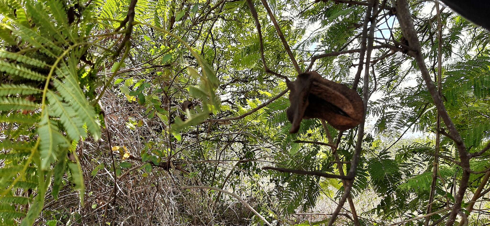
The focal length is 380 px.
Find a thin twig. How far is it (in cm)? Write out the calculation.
Position in the image: (306, 172)
Opposite edges: (263, 167), (350, 178)
Size in the image = sqrt((350 - 263)^2 + (178 - 167)^2) = 88 px
Physical size ≈ 8.0 cm
Distance = focal length * physical size / size in the image = 380 * 8.0 / 88 = 34.5 cm
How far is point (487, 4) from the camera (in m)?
0.32
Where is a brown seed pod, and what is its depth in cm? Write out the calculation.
Position in the image: (323, 102)
Opposite edges: (289, 94), (363, 111)
Size in the image = sqrt((363 - 289)^2 + (111 - 94)^2) = 76 px
Physical size ≈ 7.8 cm
Distance = focal length * physical size / size in the image = 380 * 7.8 / 76 = 39.0 cm
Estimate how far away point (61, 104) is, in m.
0.32
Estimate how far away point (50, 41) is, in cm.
37.4
